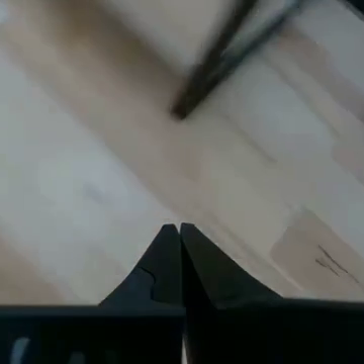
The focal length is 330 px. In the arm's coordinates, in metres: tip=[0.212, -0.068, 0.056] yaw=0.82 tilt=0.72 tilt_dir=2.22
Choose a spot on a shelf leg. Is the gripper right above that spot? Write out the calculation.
Shelf leg: at (219, 61)
Spot straight below the gripper: (137, 264)
Offset right in the picture ≈ 0.043 m
Offset up in the picture ≈ 0.114 m
Picture right, in the arm's axes = (cos(yaw), sin(yaw)) = (cos(0.82), sin(0.82)) = (0.682, 0.731)
Picture up, in the arm's axes = (-sin(yaw), cos(yaw)) = (-0.731, 0.682)
Move = offset right × picture right + offset up × picture up = 0.043 × (0.682, 0.731) + 0.114 × (-0.731, 0.682) = (-0.054, 0.109) m
Target = tip + move = (0.212, -0.068) + (-0.054, 0.109) = (0.158, 0.041) m
Length of the move = √((-0.054)² + 0.109²) = 0.122 m
Lined up (within 0.02 m)? 0.122 ≥ 0.02, so no
